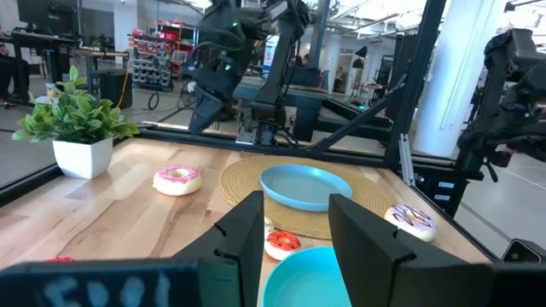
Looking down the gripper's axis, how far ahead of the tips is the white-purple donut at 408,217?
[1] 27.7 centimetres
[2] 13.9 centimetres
[1]
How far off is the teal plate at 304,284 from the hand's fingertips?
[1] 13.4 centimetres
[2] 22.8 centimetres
[2]
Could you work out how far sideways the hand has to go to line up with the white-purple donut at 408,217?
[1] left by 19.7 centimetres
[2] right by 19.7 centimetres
[2]
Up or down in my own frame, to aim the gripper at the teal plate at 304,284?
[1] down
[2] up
[1]
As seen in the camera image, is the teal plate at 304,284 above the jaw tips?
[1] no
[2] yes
[1]
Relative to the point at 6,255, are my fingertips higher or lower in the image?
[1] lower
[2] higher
[2]
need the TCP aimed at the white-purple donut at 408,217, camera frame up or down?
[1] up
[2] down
[2]
